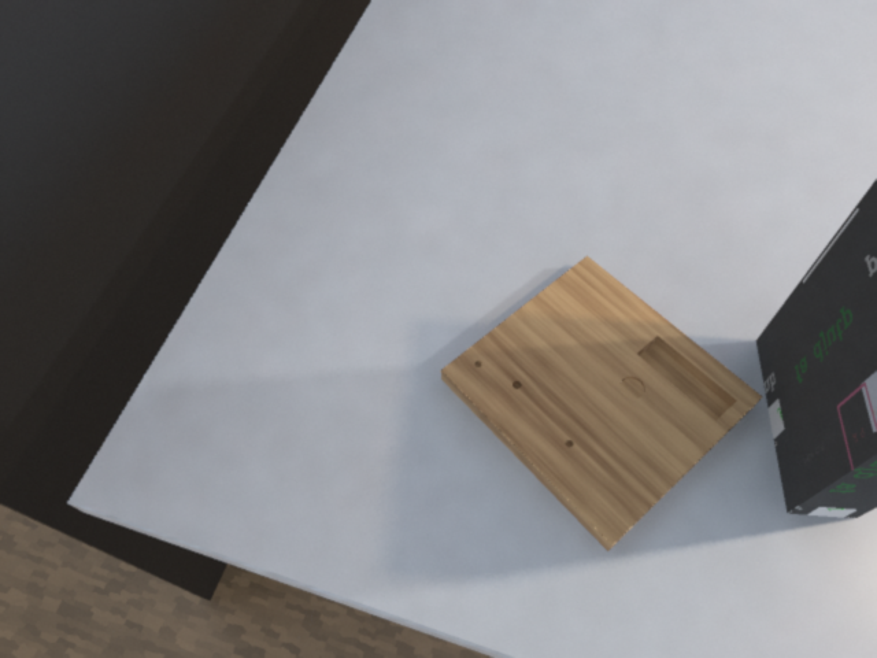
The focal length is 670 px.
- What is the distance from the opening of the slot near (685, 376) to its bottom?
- 0.5 inches
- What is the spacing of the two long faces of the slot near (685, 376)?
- 1.0 inches
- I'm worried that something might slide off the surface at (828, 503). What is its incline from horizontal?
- 90°
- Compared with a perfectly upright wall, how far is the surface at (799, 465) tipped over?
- 0°
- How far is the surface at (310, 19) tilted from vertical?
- 0°
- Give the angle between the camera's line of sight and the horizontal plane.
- 59°
